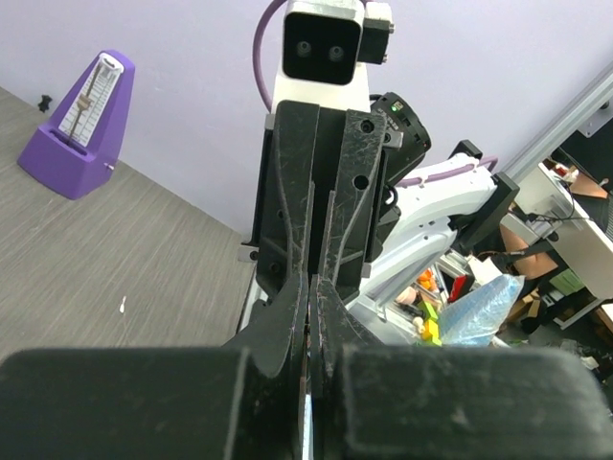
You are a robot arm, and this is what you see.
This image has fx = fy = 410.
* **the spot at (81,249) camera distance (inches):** 21.5
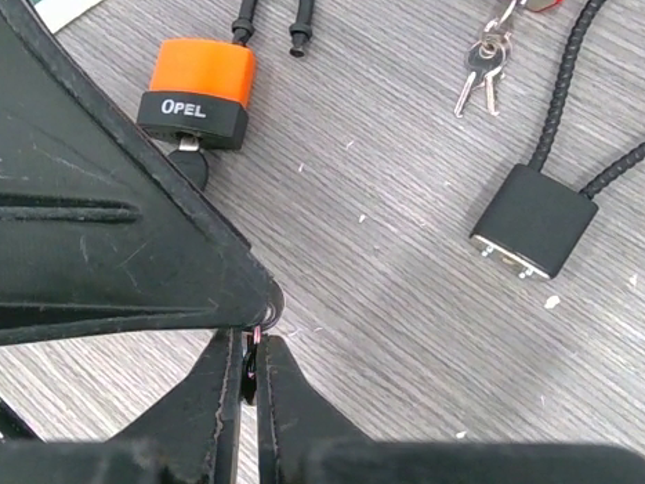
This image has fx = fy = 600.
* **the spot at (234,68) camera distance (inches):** 10.0
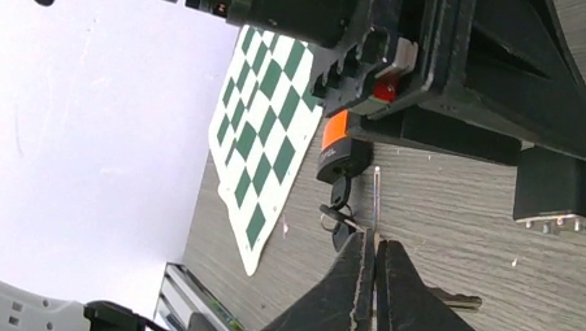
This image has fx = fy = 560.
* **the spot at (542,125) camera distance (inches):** 7.2
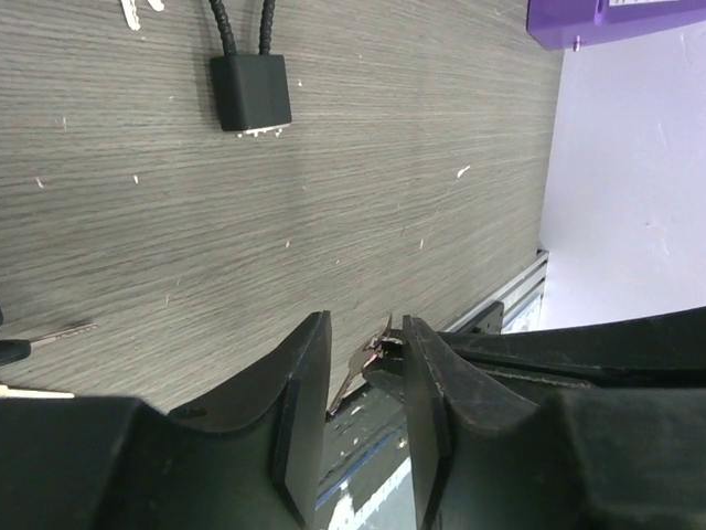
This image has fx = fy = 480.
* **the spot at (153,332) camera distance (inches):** 8.5
